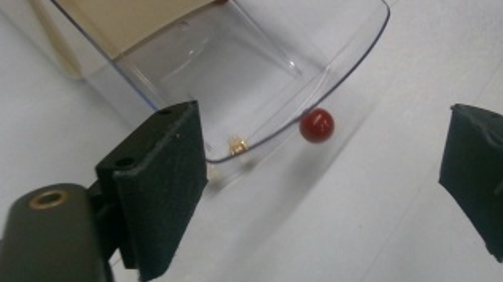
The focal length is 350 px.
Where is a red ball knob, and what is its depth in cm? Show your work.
Pixel: (315, 126)
Edge pixels: (300, 125), (333, 125)
Apparent size = 333 - 300 = 33 px
Real size ~ 1.6 cm
Distance from the camera = focal length * real size / apparent size = 350 * 1.6 / 33 = 17.0 cm
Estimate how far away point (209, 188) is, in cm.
17.4
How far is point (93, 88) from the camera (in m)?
0.186
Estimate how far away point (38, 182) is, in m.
0.160
